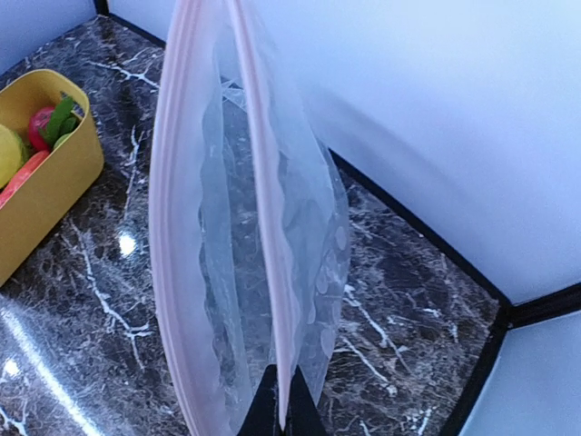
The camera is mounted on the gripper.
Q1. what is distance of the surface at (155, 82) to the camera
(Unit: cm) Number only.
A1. 50.1

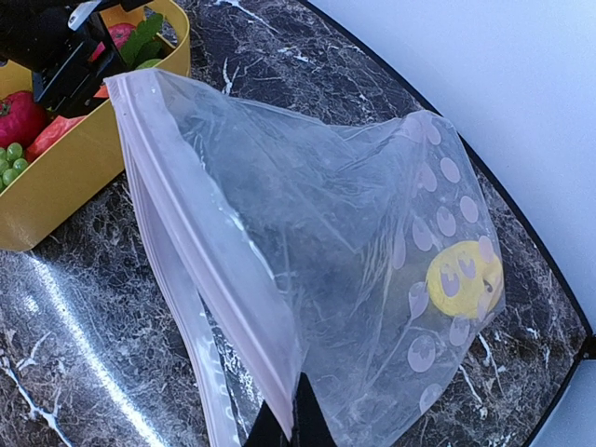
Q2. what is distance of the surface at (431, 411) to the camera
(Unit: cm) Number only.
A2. 27.7

